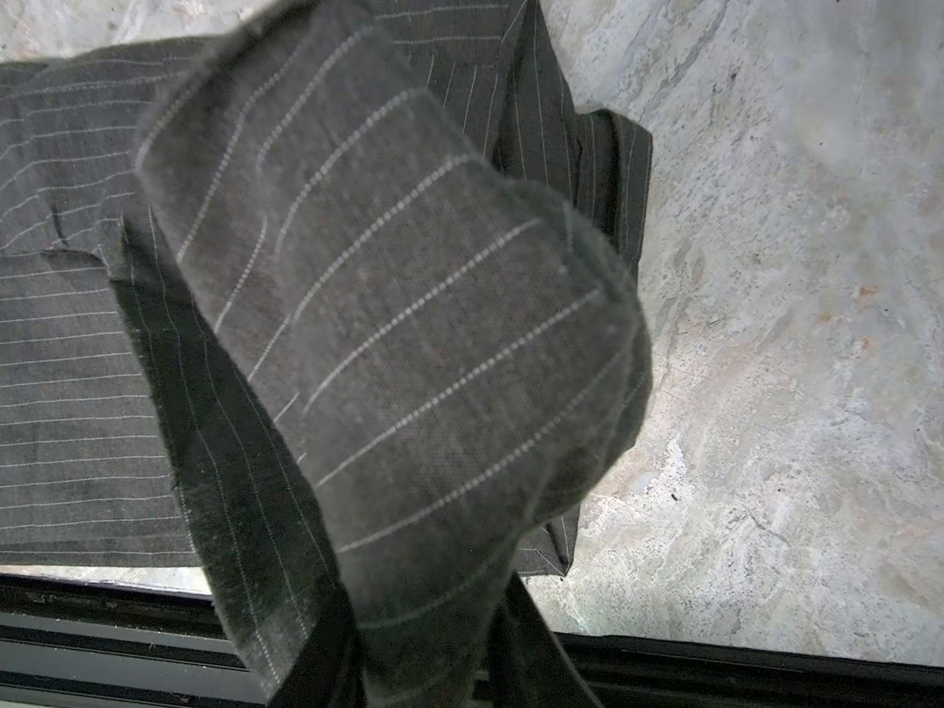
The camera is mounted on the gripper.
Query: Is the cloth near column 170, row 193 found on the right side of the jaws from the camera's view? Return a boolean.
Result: false
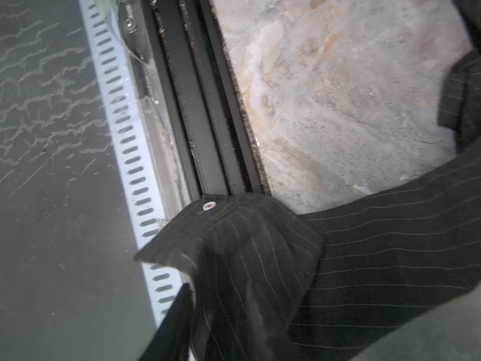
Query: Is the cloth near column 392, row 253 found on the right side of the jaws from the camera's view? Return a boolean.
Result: true
